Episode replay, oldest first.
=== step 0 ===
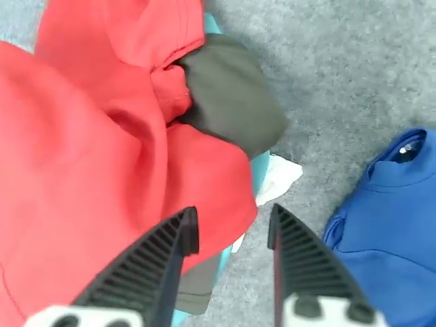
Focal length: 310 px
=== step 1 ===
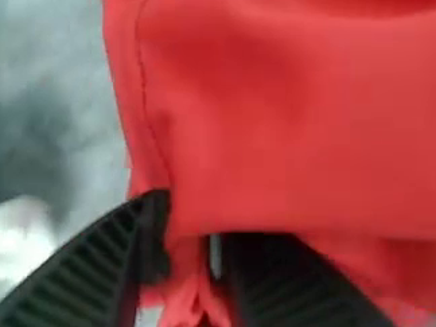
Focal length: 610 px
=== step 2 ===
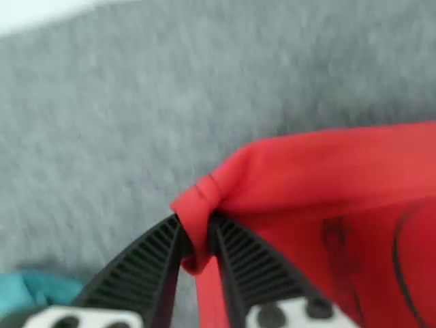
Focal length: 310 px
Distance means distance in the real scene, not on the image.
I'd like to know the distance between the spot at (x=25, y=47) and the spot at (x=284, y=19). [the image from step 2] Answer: 220 millimeters
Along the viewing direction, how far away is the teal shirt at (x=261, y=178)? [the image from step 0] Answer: 199 millimeters
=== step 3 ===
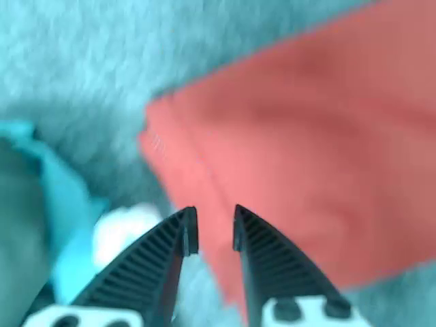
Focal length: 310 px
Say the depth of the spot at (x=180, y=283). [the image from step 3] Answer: 212 millimeters
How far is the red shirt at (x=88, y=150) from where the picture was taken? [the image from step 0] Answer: 138 millimeters
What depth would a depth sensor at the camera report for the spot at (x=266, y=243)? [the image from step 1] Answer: 121 millimeters
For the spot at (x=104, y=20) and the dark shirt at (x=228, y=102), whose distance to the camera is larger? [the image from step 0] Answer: the spot at (x=104, y=20)
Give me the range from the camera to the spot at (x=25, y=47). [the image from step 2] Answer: 267 millimeters
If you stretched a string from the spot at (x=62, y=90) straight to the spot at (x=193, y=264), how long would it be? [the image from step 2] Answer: 191 millimeters
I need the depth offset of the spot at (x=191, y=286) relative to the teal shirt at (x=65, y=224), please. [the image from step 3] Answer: 56 millimeters
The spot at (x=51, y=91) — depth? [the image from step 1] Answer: 195 millimeters
